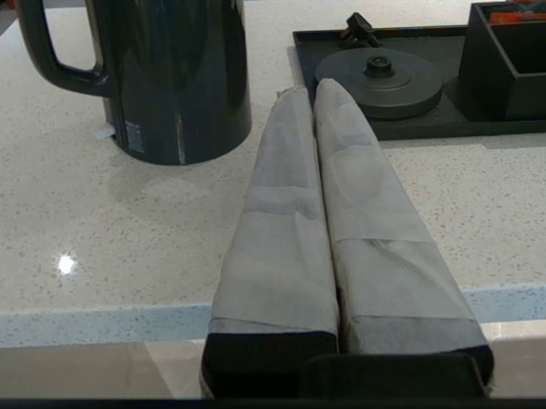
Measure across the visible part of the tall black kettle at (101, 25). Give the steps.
Actual span ≈ 17.9 cm
Edges: (20, 29), (243, 20)
Span in pixels = √((243 - 20)² + (29 - 20)²) = 223 px
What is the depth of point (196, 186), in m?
0.461
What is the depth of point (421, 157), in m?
0.492
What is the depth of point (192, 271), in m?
0.381
